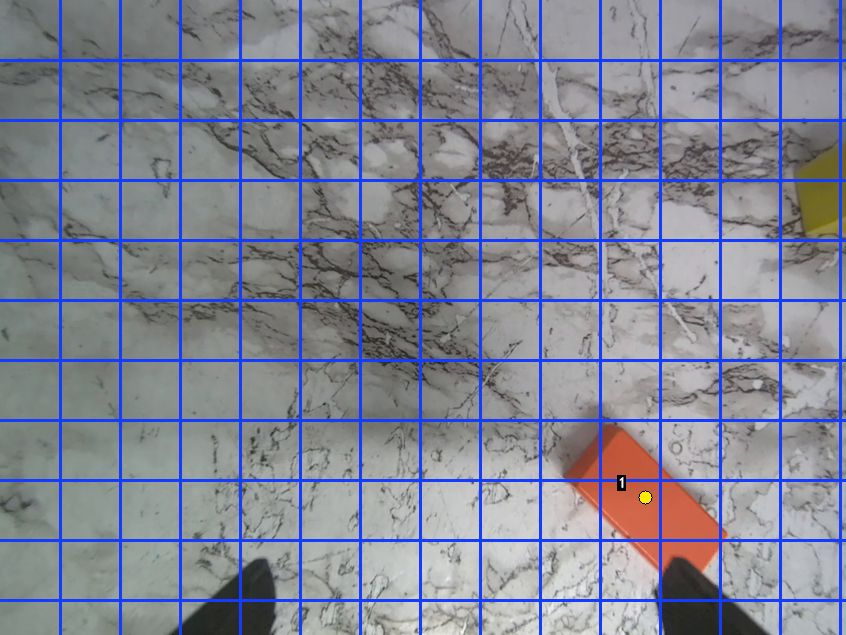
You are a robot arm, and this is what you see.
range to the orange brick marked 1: 16.6 cm.
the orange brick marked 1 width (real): 3.0 cm.
